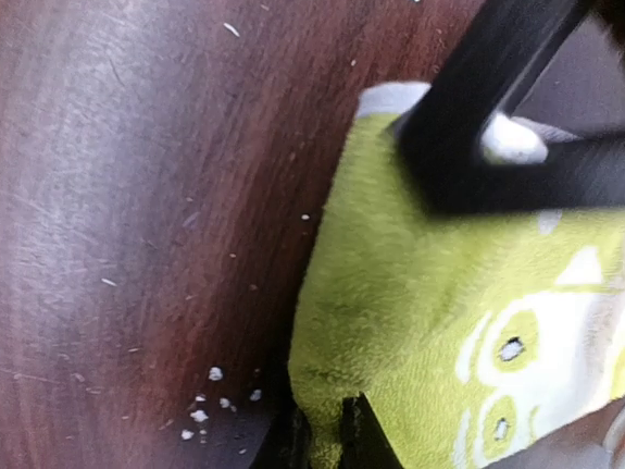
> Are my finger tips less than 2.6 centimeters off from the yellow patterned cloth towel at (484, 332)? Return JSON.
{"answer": false}
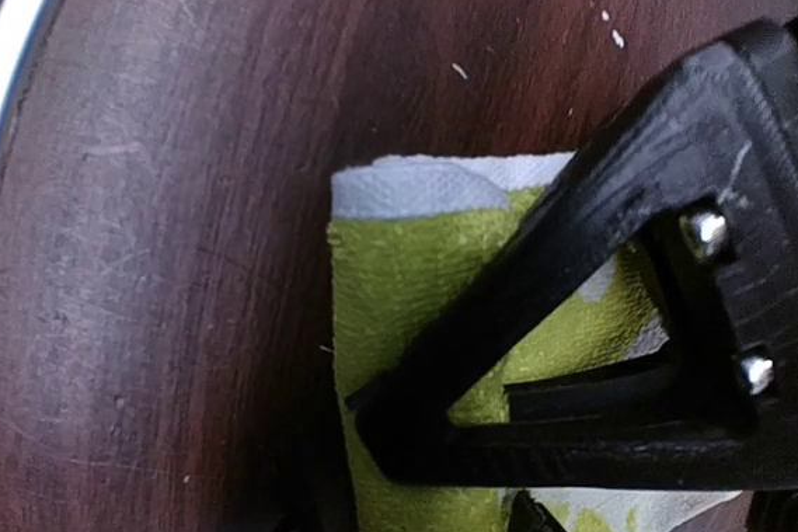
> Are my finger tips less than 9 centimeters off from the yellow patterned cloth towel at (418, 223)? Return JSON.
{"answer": true}
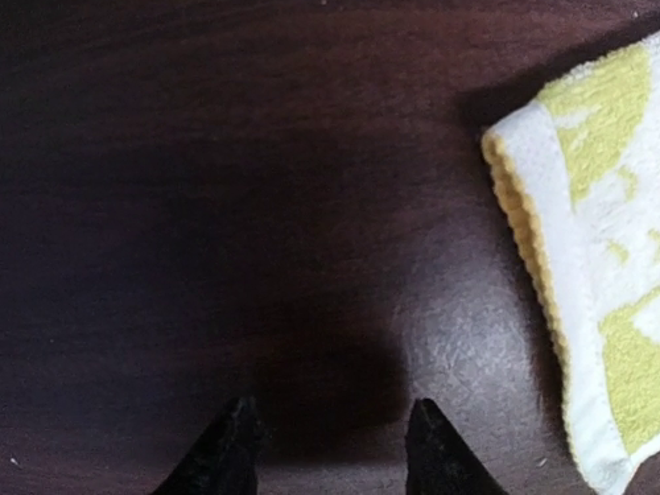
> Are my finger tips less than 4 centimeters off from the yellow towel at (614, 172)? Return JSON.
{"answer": false}
